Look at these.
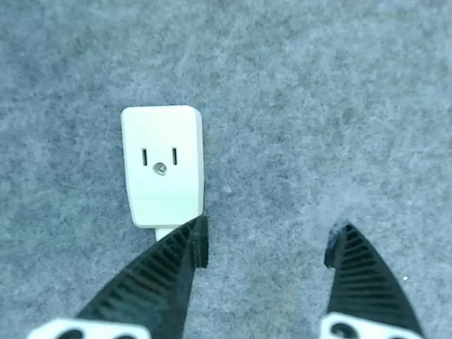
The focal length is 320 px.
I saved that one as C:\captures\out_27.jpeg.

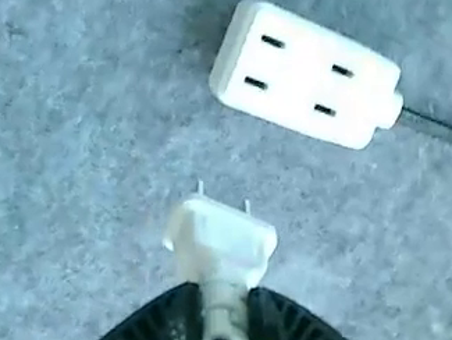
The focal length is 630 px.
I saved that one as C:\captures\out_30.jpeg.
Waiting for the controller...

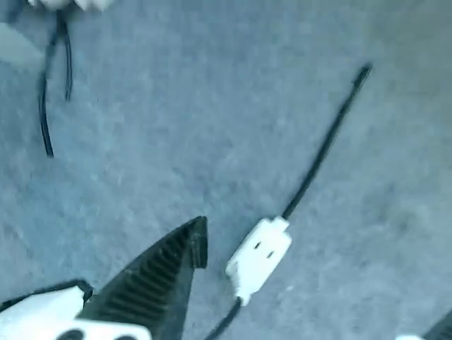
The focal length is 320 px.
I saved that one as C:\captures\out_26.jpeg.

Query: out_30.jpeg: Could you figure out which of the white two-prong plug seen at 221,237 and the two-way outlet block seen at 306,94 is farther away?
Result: the two-way outlet block
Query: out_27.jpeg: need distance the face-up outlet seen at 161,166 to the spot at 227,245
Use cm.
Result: 4.9cm
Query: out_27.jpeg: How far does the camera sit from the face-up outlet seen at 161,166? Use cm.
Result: 12.7cm
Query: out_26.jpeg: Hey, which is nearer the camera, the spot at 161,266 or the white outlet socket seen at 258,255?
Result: the spot at 161,266
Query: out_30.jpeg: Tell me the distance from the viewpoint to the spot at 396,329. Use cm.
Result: 23.0cm
